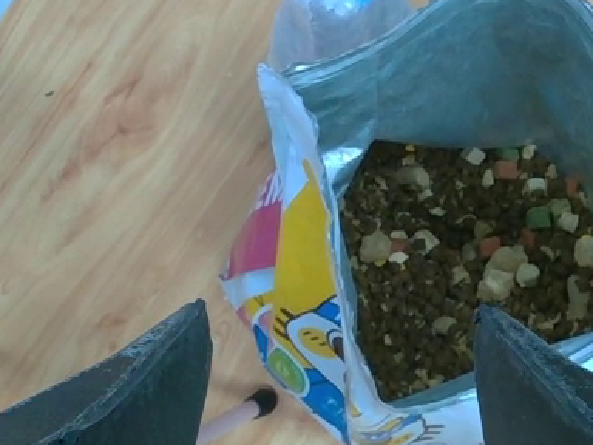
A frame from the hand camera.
Does the camera see point 396,192 from a shorter distance than point 172,203?
Answer:
Yes
Does the camera see point 31,17 from a shorter distance than point 536,118?
Answer:
No
Does the camera see point 288,176 from a shorter distance than point 541,419?
Answer:
No
Give me the range from the camera to point 184,271. Reply in plain English.
Answer:
Its depth is about 551 millimeters.
How much is the distance from point 536,118 to point 396,192? Reply in plain English.
Answer:
Looks like 97 millimeters.
